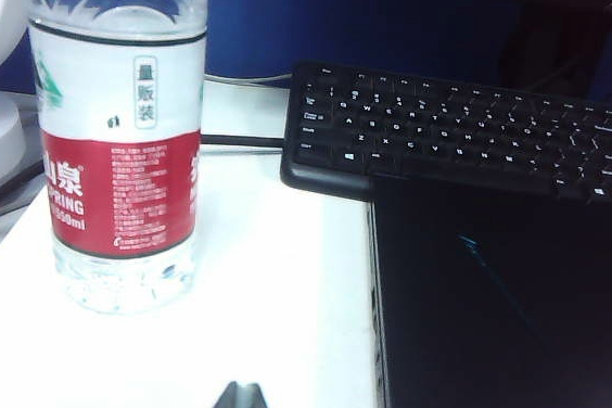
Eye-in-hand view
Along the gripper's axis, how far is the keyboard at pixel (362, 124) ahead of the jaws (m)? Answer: ~0.299 m
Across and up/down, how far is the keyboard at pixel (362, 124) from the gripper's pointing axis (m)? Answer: right 0.063 m, down 0.063 m
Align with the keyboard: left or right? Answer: right
